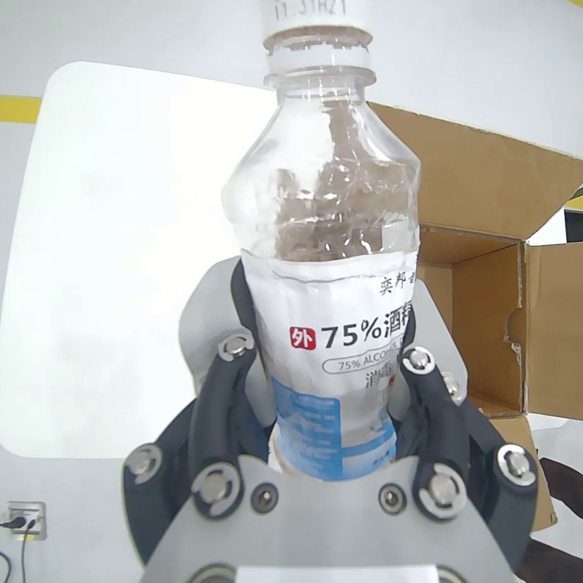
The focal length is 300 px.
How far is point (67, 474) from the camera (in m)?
0.864
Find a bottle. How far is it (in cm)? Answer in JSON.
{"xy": [327, 215], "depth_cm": 7.9}
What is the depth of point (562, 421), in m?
0.578
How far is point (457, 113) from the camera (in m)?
1.378
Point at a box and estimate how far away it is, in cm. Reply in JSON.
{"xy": [480, 321], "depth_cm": 47.1}
